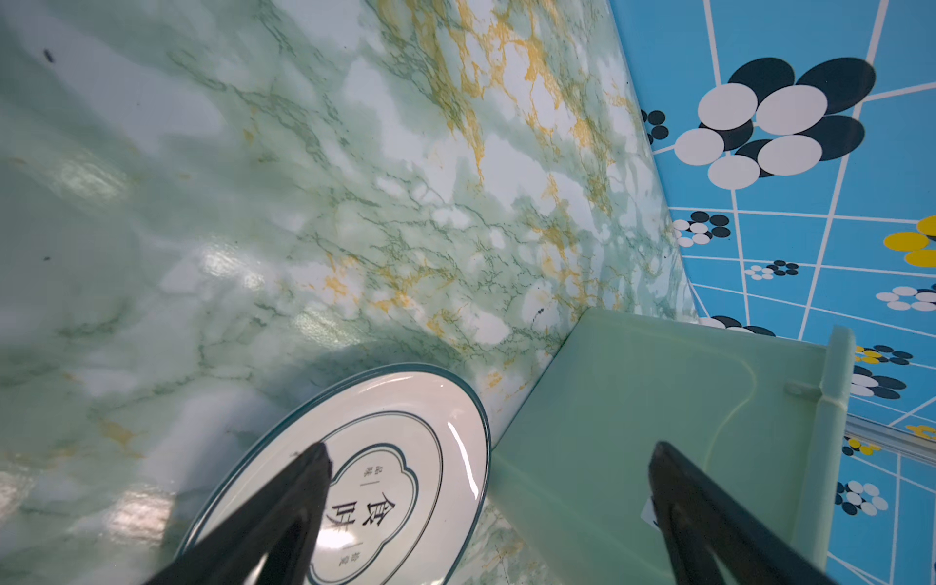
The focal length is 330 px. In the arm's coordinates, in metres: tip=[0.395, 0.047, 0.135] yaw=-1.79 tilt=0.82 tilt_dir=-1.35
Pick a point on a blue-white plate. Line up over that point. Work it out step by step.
Blue-white plate: pixel (398, 423)
Going straight down, the gripper lands at: (331, 348)
Error right in the picture ≈ 0.037 m
Error up in the picture ≈ -0.057 m
Picture right, in the arm's axes = (cos(yaw), sin(yaw)) = (cos(-1.79), sin(-1.79)) = (-0.217, -0.976)
Picture up, in the arm's axes = (-sin(yaw), cos(yaw)) = (0.976, -0.217)
Move = error right × picture right + error up × picture up = 0.037 × (-0.217, -0.976) + (-0.057) × (0.976, -0.217) = (-0.064, -0.024) m
New position = tip + move = (0.395, 0.047) + (-0.064, -0.024) = (0.331, 0.023) m
Distance to move = √((-0.064)² + (-0.024)²) = 0.068 m
Already lined up (within 0.02 m)? 0.068 ≥ 0.02, so no
